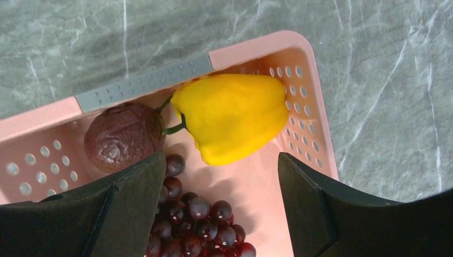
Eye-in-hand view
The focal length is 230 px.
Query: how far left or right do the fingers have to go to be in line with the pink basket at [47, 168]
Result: 13.0 cm to the left.
